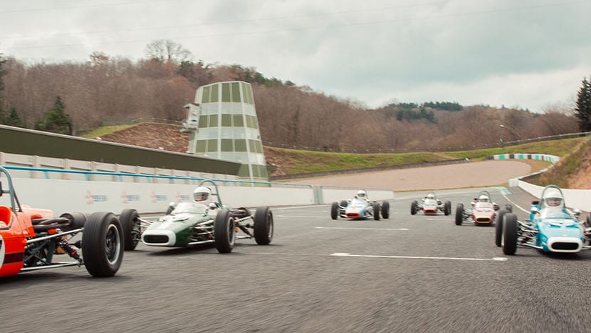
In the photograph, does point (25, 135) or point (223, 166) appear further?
point (223, 166)

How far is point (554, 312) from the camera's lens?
5922 mm

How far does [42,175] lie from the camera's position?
2970 cm

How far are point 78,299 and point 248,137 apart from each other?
2566 inches

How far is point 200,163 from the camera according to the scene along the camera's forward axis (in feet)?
193

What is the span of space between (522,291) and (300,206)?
47.2 meters

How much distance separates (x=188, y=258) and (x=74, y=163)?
29295 millimetres

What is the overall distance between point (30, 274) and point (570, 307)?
6.04 metres

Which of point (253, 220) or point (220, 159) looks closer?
point (253, 220)

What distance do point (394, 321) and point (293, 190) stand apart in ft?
171

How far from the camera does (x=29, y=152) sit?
35.1m

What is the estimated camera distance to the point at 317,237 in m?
16.3

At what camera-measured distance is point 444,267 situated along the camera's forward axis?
382 inches

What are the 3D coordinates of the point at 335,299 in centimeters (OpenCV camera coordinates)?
(33, 116, 644)

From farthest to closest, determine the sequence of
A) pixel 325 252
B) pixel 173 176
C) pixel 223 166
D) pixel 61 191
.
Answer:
pixel 223 166, pixel 173 176, pixel 61 191, pixel 325 252

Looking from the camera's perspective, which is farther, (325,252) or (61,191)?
(61,191)

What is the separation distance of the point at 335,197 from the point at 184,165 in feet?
52.0

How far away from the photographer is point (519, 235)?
1368 cm

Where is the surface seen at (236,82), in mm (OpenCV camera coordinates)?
(-5873, -8123, 71876)

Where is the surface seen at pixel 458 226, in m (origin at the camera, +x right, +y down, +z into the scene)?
(5.11, 1.91, 23.76)

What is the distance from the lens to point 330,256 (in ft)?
36.9

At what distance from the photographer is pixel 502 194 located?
7842cm

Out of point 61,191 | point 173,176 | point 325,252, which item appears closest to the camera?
point 325,252
